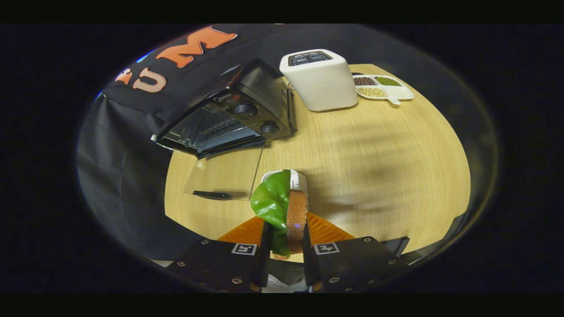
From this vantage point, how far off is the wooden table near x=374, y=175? approximately 8.3 inches
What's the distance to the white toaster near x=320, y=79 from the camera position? approximately 8.5 inches
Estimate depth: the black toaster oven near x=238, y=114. approximately 8.7 inches
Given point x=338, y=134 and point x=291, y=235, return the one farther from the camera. point x=338, y=134
